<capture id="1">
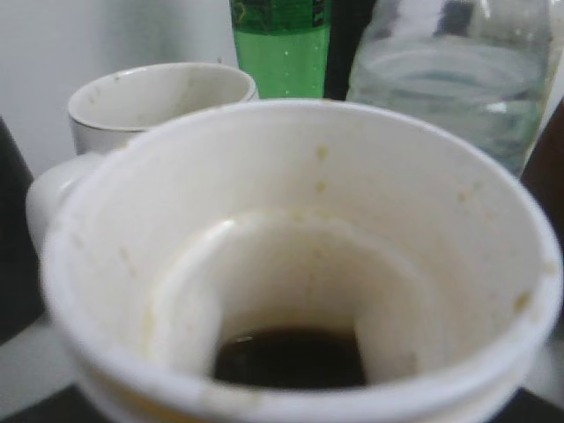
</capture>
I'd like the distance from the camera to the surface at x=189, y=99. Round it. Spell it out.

Twenty-three centimetres

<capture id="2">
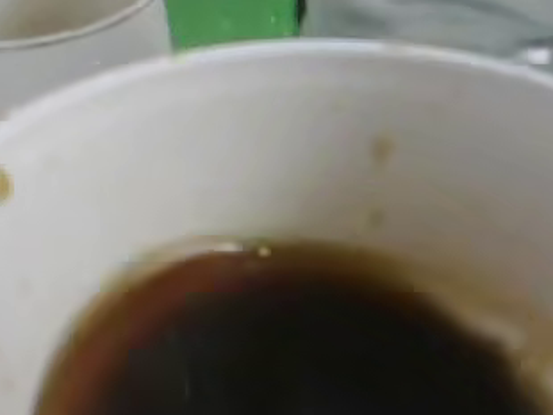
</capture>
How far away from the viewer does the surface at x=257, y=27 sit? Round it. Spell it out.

Thirty centimetres

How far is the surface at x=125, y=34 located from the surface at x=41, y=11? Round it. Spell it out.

Six centimetres

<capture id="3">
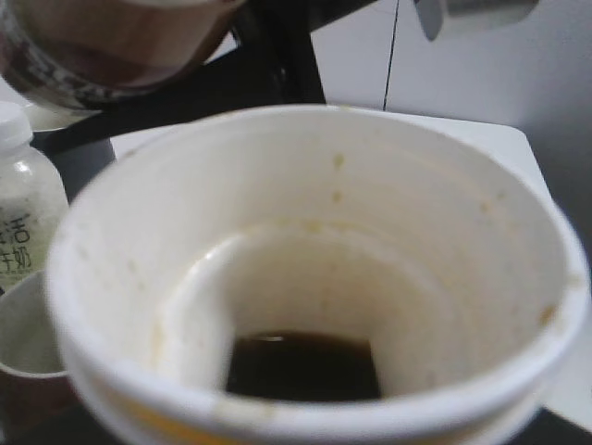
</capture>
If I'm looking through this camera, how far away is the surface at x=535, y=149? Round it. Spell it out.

Sixty-six centimetres

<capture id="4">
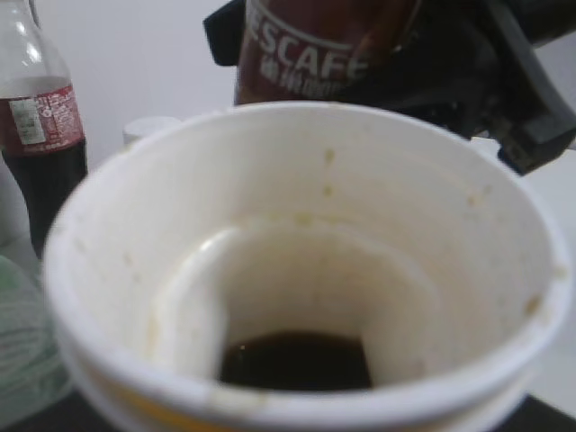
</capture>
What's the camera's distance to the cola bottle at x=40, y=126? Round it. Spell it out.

Thirty-three centimetres

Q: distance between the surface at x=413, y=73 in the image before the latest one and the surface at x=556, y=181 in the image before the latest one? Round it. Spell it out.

Twenty-seven centimetres

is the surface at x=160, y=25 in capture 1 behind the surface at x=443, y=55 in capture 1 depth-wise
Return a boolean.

True

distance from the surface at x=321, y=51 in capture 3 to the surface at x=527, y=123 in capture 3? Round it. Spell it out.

Thirty-one centimetres

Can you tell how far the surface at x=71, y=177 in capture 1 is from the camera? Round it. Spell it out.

Sixteen centimetres

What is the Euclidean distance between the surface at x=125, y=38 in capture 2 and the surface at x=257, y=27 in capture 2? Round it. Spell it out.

Ten centimetres

